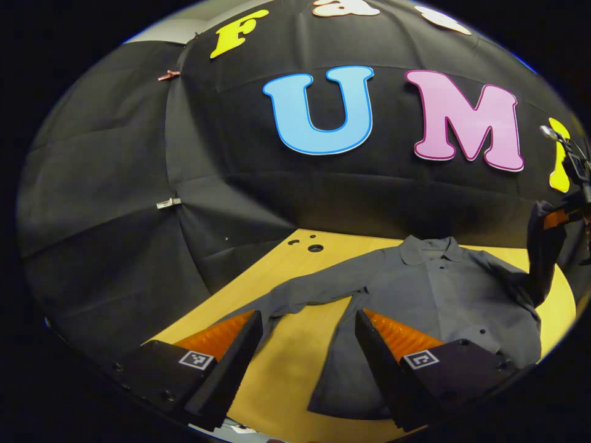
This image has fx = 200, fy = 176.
**Question:** How much distance separates the camera from the shirt at pixel (x=438, y=295) in inches? Leave out the unit.
**Answer:** 12.6

**Question:** Hey, which is nearer the camera, the spot at (x=362, y=190) or the table at pixel (x=284, y=368)?
**Answer:** table at pixel (x=284, y=368)

**Question:** What distance separates the spot at (x=172, y=162) from the camera in inches? Leave out the unit.
**Answer:** 25.4

**Question:** Can you tell how far the spot at (x=218, y=177) is from the camera in inches? Leave out the unit.
**Answer:** 29.9

**Question:** What is the distance between the camera and the spot at (x=356, y=96) in inches? Leave out the unit.
**Answer:** 16.0

**Question:** Give me the depth of the spot at (x=258, y=216). Use inches. Leave out the unit.
**Answer:** 31.5

**Question:** In this image, which is closer: the spot at (x=316, y=89) or the spot at (x=177, y=258)?
**Answer:** spot at (x=316, y=89)

**Question:** Next, the distance between the spot at (x=362, y=190) and the shirt at pixel (x=438, y=295). Use inches. Leave out the unit.
**Answer:** 15.6

